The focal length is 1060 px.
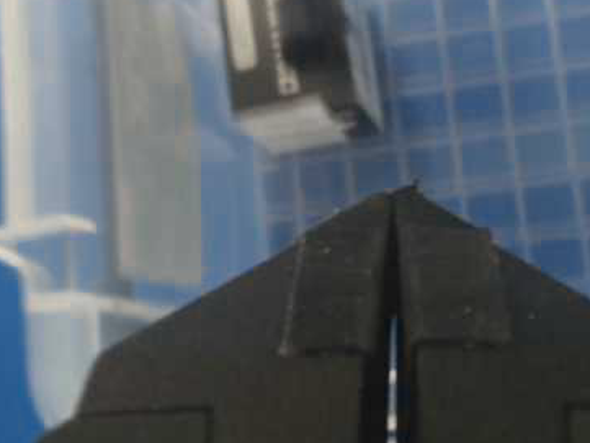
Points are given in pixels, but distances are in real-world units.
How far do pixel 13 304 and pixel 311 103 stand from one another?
16.1cm

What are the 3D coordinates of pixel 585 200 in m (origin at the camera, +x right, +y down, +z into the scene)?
(0.111, -0.008, 0.401)

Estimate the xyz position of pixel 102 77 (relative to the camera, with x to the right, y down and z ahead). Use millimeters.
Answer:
(-57, -42, 316)

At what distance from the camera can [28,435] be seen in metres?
0.439

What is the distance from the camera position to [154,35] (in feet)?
1.151

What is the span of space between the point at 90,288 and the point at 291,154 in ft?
0.499

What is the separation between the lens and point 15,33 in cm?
30.2

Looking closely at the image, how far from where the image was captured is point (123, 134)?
0.325 meters

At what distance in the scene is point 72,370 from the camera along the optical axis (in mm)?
283

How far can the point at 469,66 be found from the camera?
1.375 feet

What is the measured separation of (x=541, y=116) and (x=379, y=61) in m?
0.069

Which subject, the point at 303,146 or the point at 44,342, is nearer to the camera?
the point at 44,342

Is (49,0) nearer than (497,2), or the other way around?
(49,0)

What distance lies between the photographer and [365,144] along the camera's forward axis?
42.4 cm

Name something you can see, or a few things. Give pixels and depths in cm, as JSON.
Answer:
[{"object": "case wall", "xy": [49, 10], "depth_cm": 30.2}, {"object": "box", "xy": [296, 48], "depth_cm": 38.5}]

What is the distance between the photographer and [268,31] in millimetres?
389

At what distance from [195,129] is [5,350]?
0.458 ft
